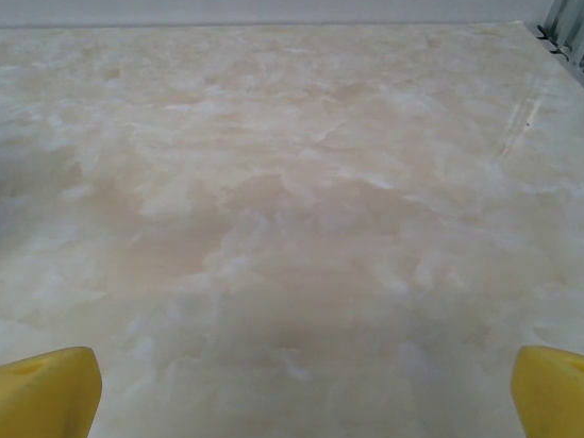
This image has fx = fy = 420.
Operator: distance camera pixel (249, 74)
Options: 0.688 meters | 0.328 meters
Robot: 0.328 meters
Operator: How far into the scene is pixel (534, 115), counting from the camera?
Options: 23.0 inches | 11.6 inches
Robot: 11.6 inches
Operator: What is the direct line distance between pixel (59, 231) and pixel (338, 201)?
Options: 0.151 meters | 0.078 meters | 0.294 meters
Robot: 0.151 meters
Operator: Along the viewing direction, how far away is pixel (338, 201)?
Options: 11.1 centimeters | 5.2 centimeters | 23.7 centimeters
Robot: 23.7 centimeters
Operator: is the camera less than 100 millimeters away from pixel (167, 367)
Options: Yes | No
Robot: No
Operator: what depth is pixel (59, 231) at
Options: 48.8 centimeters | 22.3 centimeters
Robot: 22.3 centimeters
